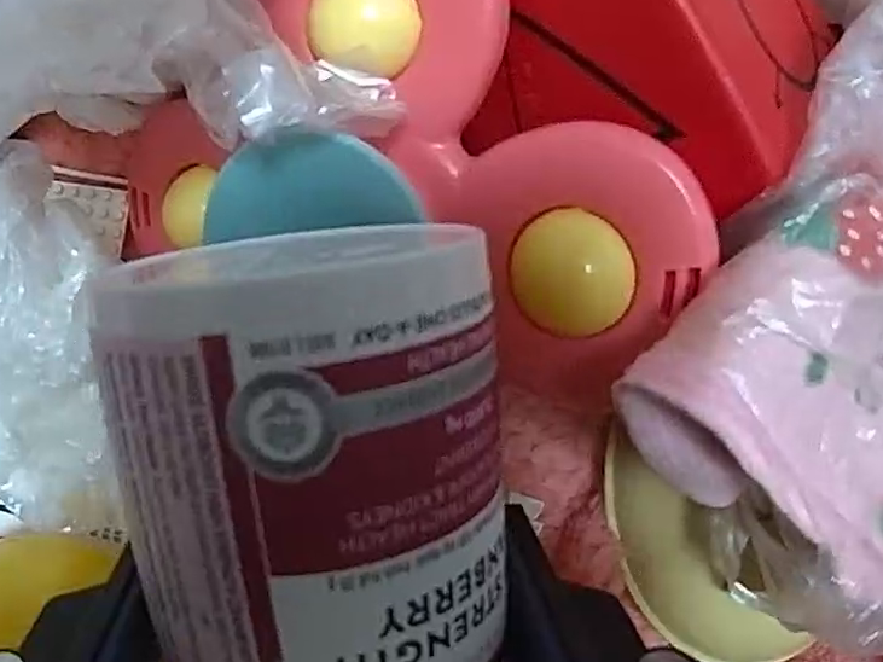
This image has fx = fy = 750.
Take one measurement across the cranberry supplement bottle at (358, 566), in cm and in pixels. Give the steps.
True span ≈ 4.5 cm
Endpoints: (144, 590), (505, 551)
Apparent span = √((505 - 144)² + (590 - 551)²) = 363 px
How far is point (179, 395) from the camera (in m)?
0.074
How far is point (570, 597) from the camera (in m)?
0.091
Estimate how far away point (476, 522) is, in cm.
8.5
